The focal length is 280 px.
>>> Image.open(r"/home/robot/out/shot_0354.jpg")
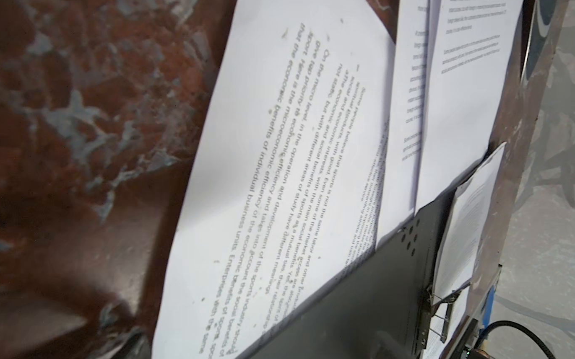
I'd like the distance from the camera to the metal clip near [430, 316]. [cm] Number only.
32.7
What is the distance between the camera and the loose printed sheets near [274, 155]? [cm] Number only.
12.1
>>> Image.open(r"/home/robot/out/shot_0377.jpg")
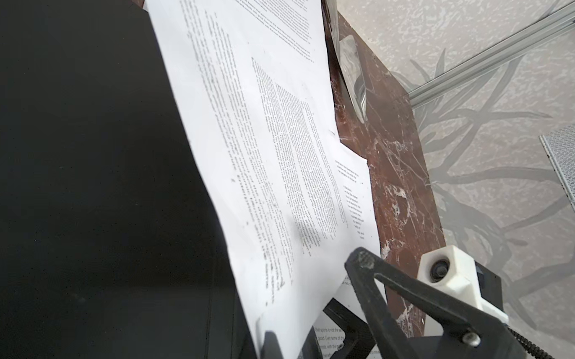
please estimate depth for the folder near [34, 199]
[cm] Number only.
13.1
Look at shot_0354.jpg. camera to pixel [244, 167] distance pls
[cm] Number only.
11.1
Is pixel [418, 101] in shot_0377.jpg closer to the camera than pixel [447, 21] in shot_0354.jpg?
No
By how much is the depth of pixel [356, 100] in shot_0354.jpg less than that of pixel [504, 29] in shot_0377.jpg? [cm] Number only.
52.5
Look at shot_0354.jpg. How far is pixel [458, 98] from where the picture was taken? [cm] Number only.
26.5
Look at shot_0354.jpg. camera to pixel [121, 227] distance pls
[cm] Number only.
8.2
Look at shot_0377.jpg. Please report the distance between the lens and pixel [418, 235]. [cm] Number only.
51.5
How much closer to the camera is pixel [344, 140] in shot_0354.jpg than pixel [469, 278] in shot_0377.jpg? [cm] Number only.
4.9
